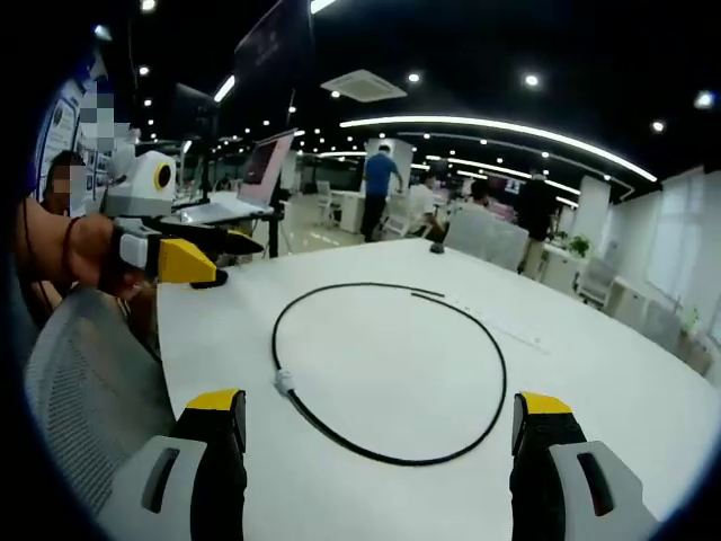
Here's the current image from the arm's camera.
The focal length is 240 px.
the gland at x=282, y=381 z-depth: 263 mm
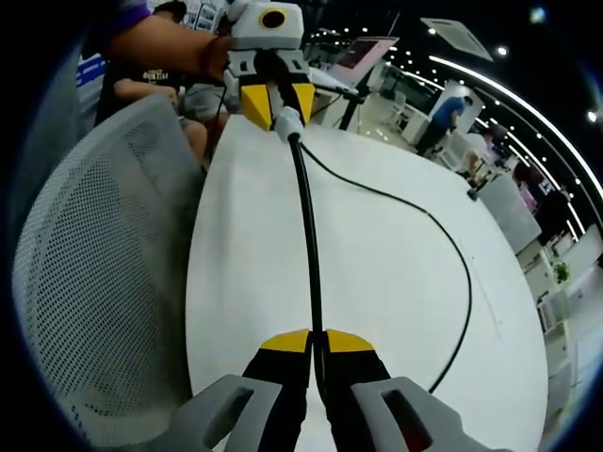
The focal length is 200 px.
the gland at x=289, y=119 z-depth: 124 mm
